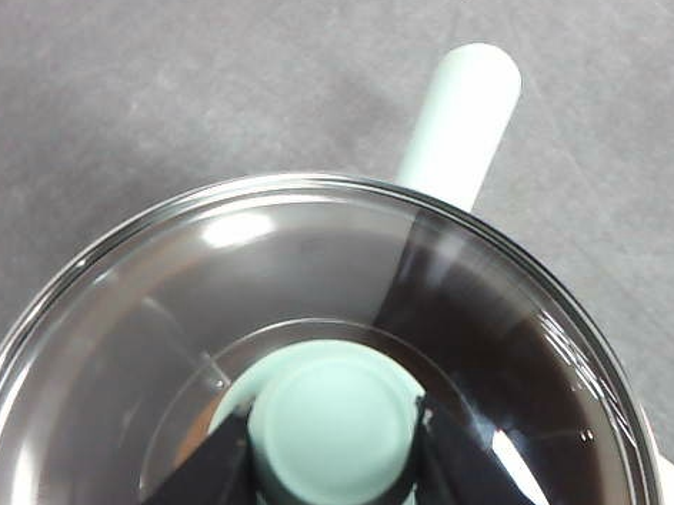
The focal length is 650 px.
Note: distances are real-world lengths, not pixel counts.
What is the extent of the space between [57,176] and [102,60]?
0.254 ft

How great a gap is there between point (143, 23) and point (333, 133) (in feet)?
0.436

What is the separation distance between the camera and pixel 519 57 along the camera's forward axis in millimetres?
388

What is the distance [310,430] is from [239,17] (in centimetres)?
33.2

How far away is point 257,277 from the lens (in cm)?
18.4

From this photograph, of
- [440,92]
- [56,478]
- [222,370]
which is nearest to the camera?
[56,478]

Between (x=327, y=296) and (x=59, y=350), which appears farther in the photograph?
(x=327, y=296)

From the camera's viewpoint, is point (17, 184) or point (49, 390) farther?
point (17, 184)

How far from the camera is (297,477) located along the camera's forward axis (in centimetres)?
10.6

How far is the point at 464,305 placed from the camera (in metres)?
0.184

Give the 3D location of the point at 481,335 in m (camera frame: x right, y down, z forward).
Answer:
(0.041, 0.024, 0.183)

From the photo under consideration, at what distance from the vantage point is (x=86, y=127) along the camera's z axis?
1.158 feet

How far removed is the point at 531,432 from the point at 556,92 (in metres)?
0.259

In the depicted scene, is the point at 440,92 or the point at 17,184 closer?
the point at 440,92

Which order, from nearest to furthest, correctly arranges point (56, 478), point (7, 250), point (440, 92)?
point (56, 478) → point (440, 92) → point (7, 250)

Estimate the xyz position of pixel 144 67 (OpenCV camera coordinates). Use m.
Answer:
(-0.109, -0.105, 0.371)

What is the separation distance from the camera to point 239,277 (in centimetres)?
18.2

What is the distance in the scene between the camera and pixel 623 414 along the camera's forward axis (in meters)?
0.162

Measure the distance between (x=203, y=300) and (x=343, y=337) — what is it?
4.2 cm

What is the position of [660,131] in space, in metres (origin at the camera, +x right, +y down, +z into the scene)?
(0.183, -0.068, 0.371)

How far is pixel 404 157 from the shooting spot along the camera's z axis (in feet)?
0.744

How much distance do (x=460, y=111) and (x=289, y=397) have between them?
0.142 m

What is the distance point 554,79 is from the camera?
0.383 meters
